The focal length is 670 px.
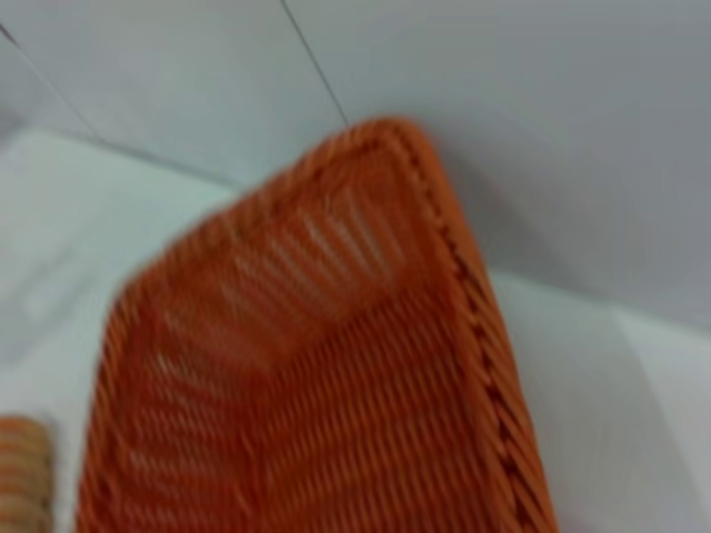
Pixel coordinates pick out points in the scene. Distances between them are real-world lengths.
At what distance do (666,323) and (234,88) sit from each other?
0.270 meters

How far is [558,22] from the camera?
0.222 metres

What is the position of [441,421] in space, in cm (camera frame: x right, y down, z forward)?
(3.8, 7.4, 32.5)

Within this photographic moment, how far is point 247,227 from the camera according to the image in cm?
36.0

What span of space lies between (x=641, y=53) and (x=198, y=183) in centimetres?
43.8

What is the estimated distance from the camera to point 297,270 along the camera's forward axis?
382 mm

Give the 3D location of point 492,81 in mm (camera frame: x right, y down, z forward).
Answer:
(50, -72, 262)

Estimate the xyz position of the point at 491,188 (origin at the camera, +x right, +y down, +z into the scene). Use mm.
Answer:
(61, -38, 320)

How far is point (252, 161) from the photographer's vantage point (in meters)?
0.482

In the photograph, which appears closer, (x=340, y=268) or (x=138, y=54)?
(x=340, y=268)

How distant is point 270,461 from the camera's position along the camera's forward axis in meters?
0.372

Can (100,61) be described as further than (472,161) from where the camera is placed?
Yes

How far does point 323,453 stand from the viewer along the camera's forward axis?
354mm

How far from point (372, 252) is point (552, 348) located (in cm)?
10.8

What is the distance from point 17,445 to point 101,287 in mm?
148

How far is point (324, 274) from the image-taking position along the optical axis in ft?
1.261

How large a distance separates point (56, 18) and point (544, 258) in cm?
39.1

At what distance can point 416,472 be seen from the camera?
31.8cm

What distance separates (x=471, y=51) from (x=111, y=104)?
1.338 ft

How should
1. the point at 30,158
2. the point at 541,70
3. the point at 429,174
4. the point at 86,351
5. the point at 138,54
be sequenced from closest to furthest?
the point at 541,70 → the point at 429,174 → the point at 138,54 → the point at 86,351 → the point at 30,158

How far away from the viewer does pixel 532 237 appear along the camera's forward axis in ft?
1.096

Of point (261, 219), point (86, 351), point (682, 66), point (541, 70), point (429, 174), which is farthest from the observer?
point (86, 351)

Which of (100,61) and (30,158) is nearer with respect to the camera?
(100,61)
